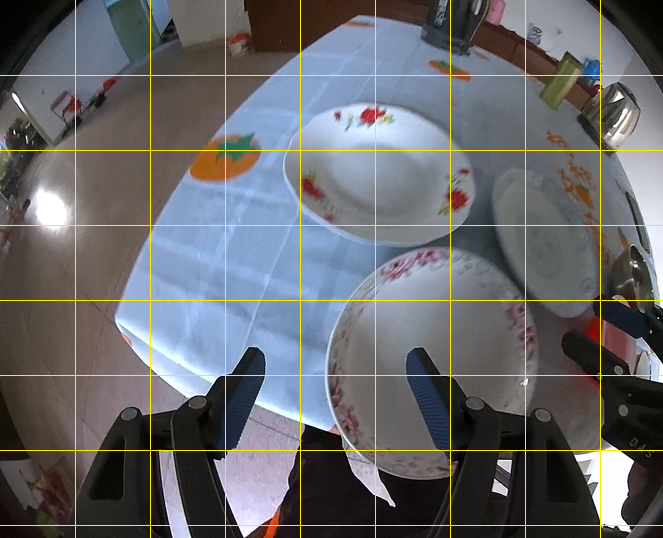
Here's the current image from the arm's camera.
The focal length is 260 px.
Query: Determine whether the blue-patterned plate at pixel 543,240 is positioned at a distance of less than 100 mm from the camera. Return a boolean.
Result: False
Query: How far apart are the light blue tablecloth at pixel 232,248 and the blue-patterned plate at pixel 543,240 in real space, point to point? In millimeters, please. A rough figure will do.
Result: 328
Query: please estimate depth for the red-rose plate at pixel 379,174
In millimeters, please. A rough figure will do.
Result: 234
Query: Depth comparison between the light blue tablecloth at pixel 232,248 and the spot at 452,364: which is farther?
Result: light blue tablecloth at pixel 232,248
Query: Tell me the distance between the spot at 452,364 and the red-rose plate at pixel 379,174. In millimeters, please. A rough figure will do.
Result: 189
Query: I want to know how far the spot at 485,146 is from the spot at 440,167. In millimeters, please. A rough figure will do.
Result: 119
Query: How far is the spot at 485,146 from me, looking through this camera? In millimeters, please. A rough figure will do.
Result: 257
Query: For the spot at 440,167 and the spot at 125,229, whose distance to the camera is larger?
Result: spot at 125,229
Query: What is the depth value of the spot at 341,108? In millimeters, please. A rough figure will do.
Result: 226
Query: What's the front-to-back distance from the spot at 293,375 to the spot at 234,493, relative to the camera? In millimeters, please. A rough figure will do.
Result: 629
